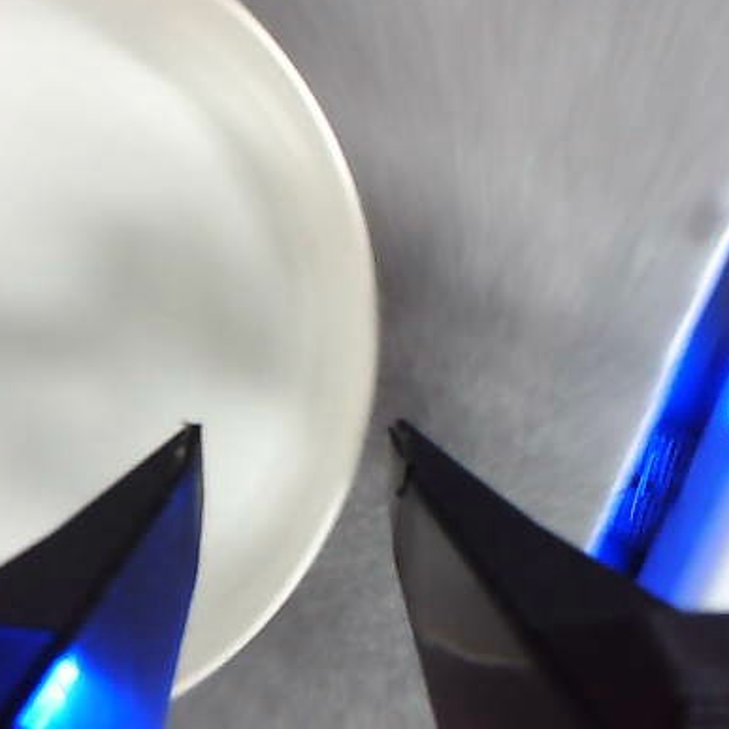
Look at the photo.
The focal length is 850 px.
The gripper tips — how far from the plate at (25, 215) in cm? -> 14.4
